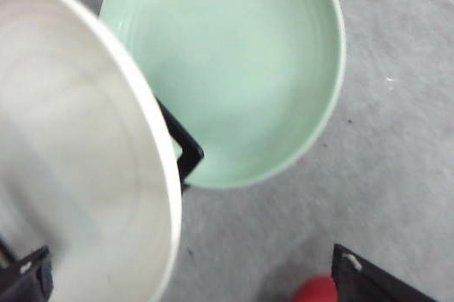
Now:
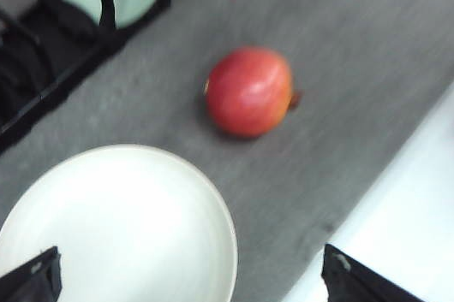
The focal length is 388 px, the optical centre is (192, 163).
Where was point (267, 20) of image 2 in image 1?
[338, 191]
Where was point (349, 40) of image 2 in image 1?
[415, 238]
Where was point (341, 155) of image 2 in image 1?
out of view
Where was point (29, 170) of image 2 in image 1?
out of view
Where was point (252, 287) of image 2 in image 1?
out of view
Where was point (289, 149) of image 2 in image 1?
out of view
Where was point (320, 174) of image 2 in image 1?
out of view
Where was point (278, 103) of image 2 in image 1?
out of view
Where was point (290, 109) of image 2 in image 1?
out of view
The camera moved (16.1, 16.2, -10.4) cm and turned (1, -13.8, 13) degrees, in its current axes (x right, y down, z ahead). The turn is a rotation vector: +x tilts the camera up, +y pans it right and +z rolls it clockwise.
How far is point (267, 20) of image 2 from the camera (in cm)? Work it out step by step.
Same point in image 1: (338, 191)
Lens distortion: small
Corrected for the turn = (338, 191) rotated by (-1, 13.8, -13) degrees = (461, 152)
Disparity in x = 461 - 267 = 194 px
Pixels from centre = 461 - 192 = 269 px
Depth = (focal length * move right - pixels from centre * move ahead) / disparity = (388 * 16.1 - 269 * (-10.4)) / 194 = (6246.8 - (-2797.6)) / 194 = 9044.4 / 194 = 46.6 cm
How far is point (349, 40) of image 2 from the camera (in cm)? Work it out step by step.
Same point in image 1: (415, 238)
Lens distortion: small
Corrected for the turn = (415, 238) rotated by (-1, 13.8, -13) degrees = (579, 186)
Disparity in x = 579 - 349 = 230 px
Pixels from centre = 579 - 192 = 387 px
Depth = (focal length * move right - pixels from centre * move ahead) / disparity = (388 * 16.1 - 387 * (-10.4)) / 230 = (6246.8 - (-4024.8)) / 230 = 10271.6 / 230 = 44.7 cm
